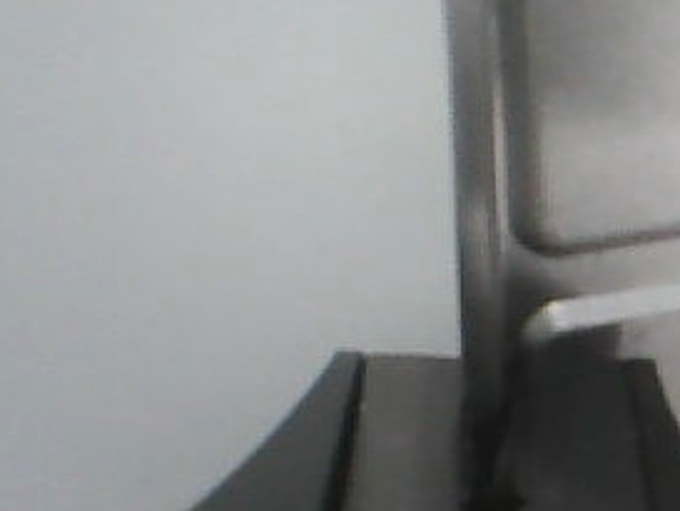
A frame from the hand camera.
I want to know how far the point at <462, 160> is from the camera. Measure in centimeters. 11.6 centimeters from the camera.
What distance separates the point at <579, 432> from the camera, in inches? Depth: 4.1 inches.
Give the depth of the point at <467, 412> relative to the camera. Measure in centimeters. Roughly 11.3 centimeters from the viewpoint.
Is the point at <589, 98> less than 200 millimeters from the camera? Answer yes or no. yes
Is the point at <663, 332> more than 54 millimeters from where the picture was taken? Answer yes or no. yes
